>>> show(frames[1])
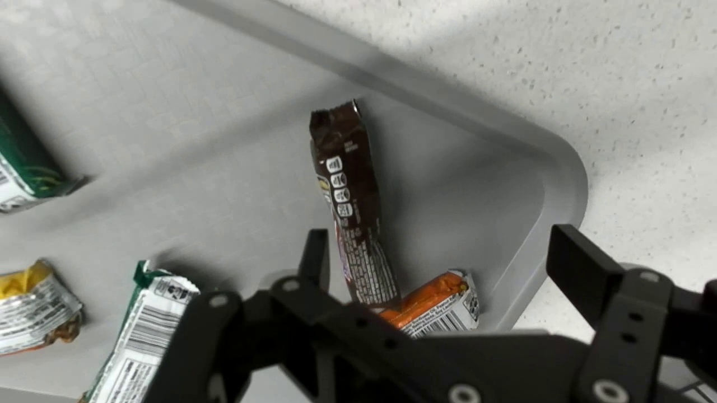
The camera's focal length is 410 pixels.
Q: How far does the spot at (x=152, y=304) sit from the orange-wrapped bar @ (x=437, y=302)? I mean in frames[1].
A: Roughly 17.1 cm.
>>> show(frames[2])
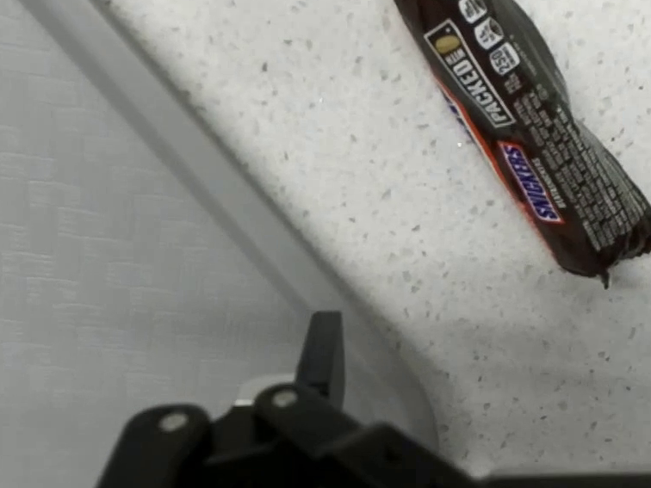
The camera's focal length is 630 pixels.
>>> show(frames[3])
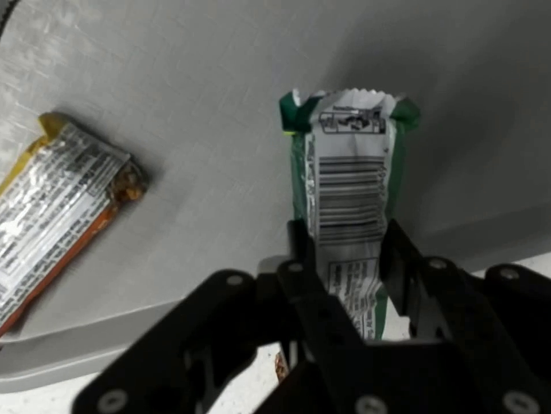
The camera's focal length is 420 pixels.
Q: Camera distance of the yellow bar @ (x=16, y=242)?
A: Roughly 17.1 cm.
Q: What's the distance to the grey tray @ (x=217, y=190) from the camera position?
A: Roughly 20.1 cm.
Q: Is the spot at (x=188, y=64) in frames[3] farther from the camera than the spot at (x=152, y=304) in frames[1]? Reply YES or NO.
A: NO.
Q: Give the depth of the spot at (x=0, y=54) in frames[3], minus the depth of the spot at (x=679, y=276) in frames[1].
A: -15.7 cm.
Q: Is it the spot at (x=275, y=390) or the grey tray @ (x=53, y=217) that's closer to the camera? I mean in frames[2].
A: The spot at (x=275, y=390).
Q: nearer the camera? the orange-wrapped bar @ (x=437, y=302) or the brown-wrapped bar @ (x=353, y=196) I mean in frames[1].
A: The brown-wrapped bar.
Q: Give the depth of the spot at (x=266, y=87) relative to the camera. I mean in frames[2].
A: Roughly 21.1 cm.
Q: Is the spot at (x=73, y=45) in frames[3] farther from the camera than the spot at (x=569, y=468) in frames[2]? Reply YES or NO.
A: NO.
